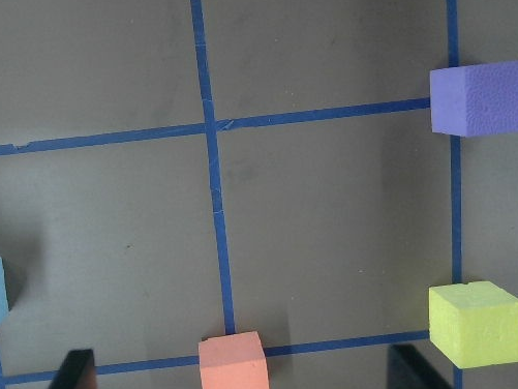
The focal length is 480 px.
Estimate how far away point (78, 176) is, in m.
0.47
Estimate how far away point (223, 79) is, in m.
0.46
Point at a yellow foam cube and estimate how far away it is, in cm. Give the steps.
Pixel: (477, 319)
Endpoints: (476, 282), (476, 366)
Size in the image = 366 - 282 = 84 px
Actual size ≈ 8.2 cm
Depth = focal length × actual size / size in the image = 480 × 8.2 / 84 = 46.9 cm
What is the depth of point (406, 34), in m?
0.45
